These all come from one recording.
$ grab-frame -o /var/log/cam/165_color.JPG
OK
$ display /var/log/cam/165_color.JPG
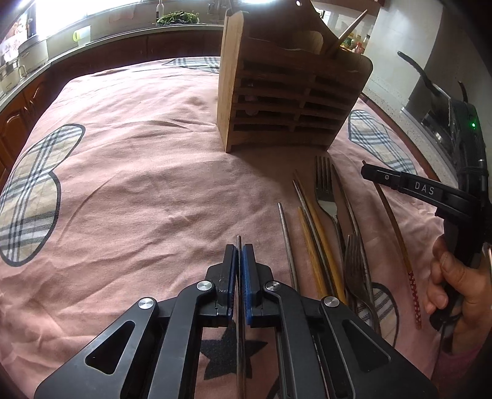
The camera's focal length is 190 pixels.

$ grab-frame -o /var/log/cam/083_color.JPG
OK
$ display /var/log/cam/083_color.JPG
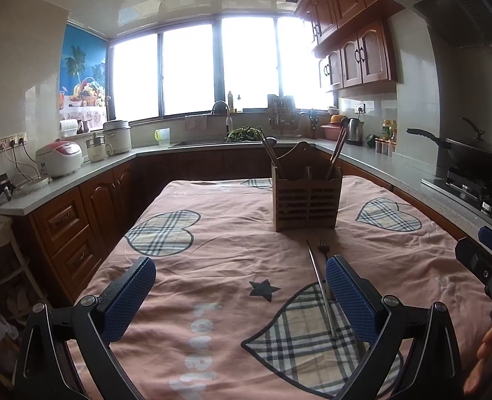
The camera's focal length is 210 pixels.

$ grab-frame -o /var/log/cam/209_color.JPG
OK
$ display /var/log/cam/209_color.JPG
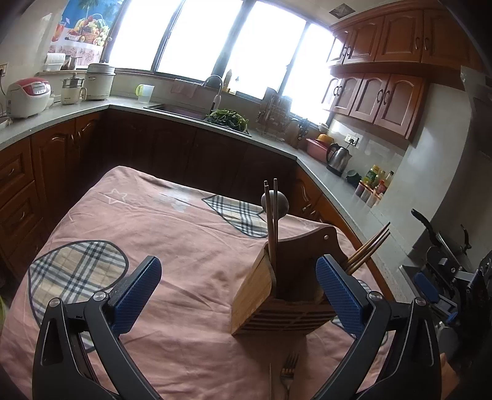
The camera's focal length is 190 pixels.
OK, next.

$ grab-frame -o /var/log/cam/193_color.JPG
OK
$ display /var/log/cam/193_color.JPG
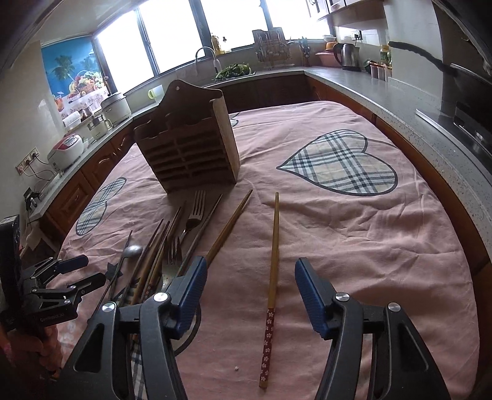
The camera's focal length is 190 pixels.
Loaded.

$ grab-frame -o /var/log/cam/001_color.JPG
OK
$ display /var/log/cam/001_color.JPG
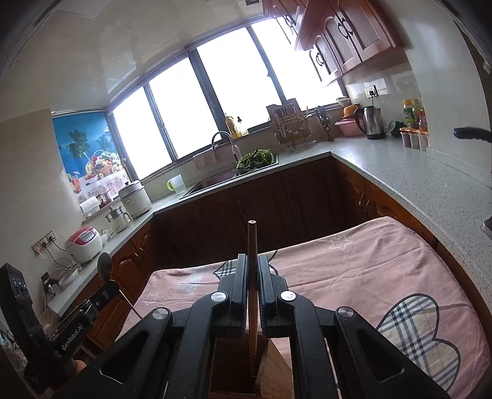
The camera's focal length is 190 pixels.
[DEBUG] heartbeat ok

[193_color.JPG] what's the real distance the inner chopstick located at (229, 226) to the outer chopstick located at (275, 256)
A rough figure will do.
approx. 7 cm
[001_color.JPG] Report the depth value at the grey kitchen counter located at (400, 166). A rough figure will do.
approx. 53 cm
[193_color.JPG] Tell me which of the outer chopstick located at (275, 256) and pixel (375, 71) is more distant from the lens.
pixel (375, 71)
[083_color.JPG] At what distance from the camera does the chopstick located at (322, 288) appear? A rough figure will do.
approx. 27 cm
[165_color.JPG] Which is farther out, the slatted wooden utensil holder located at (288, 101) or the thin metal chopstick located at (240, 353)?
the slatted wooden utensil holder
